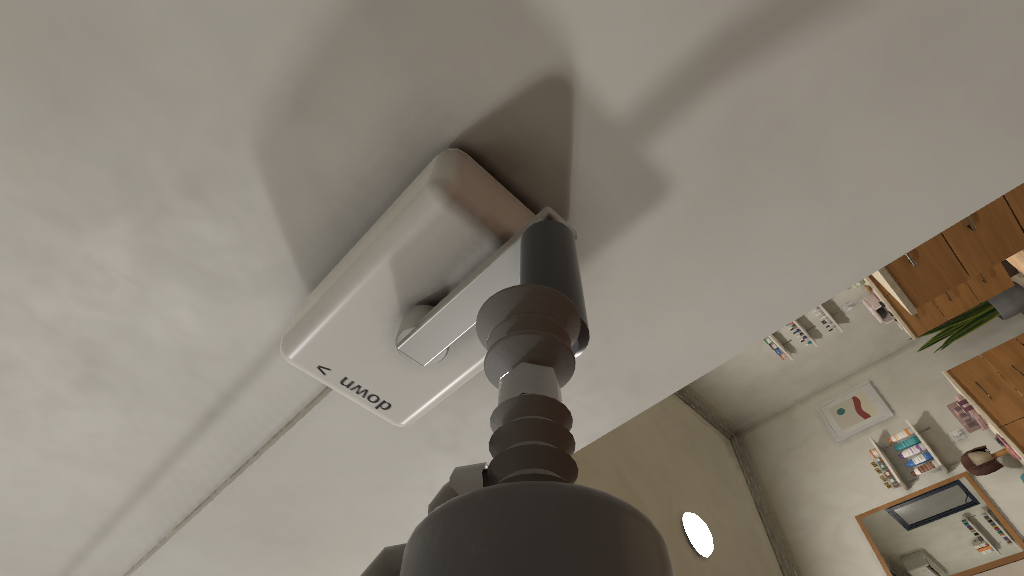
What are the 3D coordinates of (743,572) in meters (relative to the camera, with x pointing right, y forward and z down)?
(1.730, 3.890, 2.127)

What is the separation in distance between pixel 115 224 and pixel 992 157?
1.685 feet

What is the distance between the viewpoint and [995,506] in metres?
3.70

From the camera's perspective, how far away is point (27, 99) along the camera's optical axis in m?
0.28

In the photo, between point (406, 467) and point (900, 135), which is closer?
point (900, 135)

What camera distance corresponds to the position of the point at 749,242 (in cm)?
32.0

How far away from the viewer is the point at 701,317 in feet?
1.16

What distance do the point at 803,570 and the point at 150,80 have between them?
544.7 cm

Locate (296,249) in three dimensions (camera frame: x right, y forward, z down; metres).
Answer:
(-0.137, 0.331, -0.024)

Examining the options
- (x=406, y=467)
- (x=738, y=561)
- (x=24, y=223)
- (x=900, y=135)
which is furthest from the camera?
(x=738, y=561)

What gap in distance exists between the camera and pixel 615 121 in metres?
0.28

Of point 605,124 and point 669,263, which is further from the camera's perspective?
point 669,263

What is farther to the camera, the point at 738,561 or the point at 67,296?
the point at 738,561

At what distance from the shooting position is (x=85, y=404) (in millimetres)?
420

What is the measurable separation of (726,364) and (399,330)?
5.25m

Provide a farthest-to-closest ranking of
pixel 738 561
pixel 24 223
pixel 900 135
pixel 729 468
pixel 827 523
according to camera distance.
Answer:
pixel 729 468, pixel 827 523, pixel 738 561, pixel 24 223, pixel 900 135

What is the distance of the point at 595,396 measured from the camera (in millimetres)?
401

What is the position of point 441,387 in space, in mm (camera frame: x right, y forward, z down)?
(-43, 314, 60)

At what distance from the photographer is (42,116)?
28.6cm

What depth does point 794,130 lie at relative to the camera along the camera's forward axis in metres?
0.28

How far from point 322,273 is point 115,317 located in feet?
0.53

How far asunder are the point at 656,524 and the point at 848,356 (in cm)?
284.8

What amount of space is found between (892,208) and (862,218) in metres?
0.02
